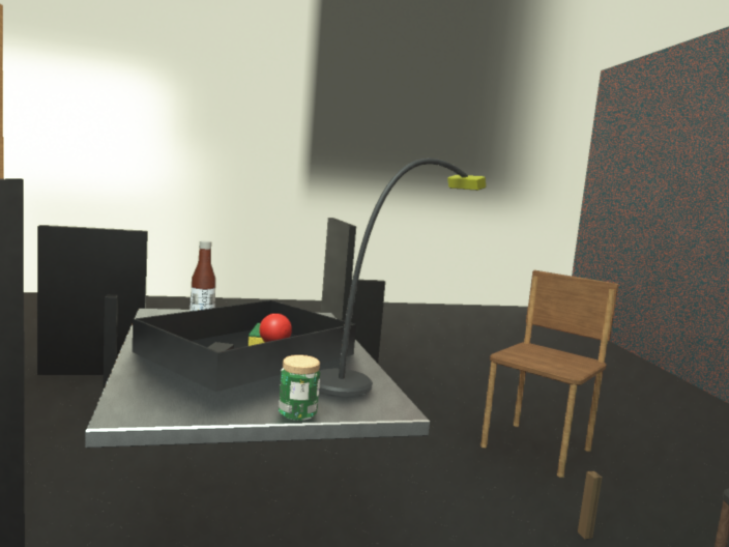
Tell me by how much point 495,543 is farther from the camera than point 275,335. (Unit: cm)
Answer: Approximately 82 centimetres.
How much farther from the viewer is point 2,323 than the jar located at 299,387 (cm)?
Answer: Roughly 43 centimetres farther from the camera.
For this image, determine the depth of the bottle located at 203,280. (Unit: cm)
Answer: Approximately 142 centimetres.
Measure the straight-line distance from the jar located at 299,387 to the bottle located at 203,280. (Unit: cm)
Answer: Roughly 56 centimetres in a straight line.
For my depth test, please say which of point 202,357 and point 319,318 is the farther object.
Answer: It would be point 319,318.
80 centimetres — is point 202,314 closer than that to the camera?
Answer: no
